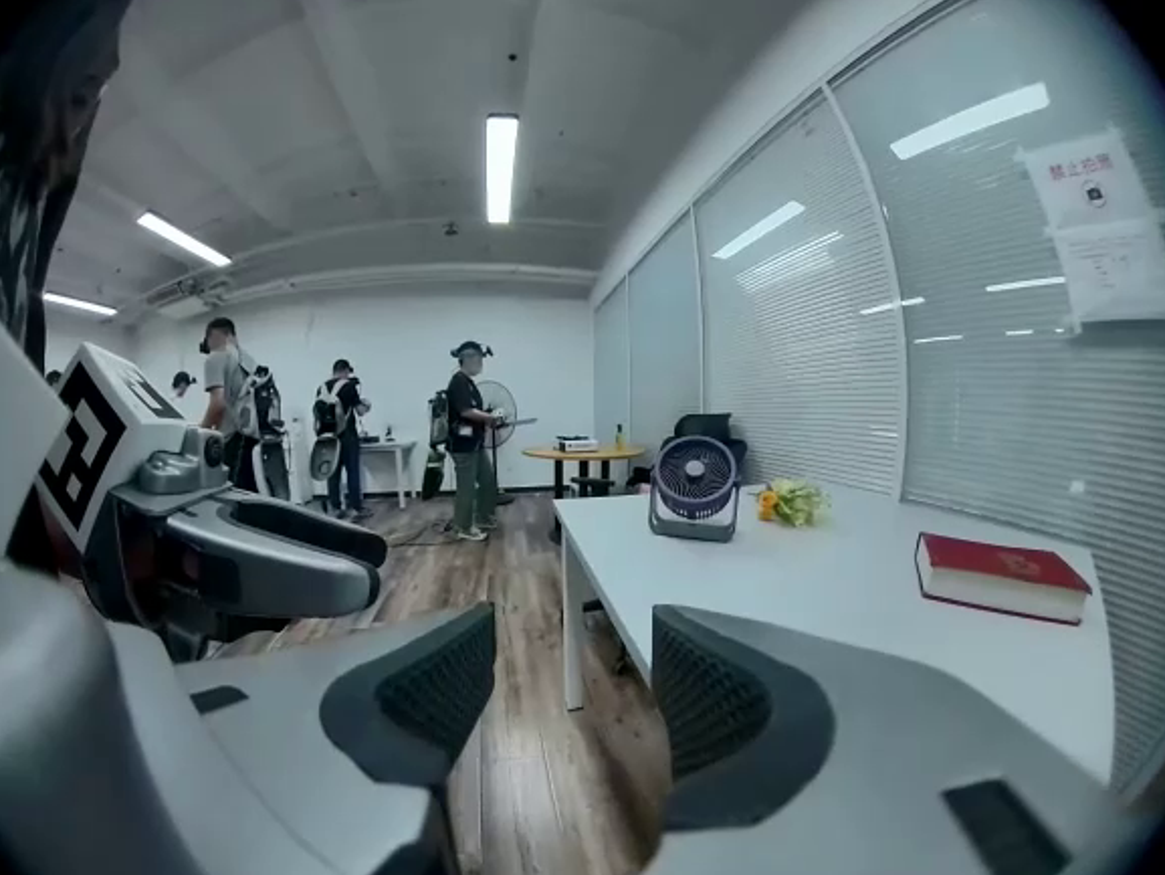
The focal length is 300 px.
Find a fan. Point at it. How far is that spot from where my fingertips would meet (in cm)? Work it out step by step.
Where the fingertips would meet: at (546, 603), depth ≈ 10.7 cm
Fan: at (693, 473), depth ≈ 54.6 cm
Ahead = object depth − fingertip depth = 54.6 − 10.7 = 43.9 cm
Right of the fingertips ≈ 24.6 cm
Down from the fingertips ≈ -2.7 cm
Straight-line distance = √(ahead² + right² + down²) = √(43.9² + 24.6² + (-2.7)²) = 50.4 cm
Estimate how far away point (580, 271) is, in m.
3.350
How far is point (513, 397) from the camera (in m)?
3.782
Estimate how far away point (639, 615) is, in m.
0.329
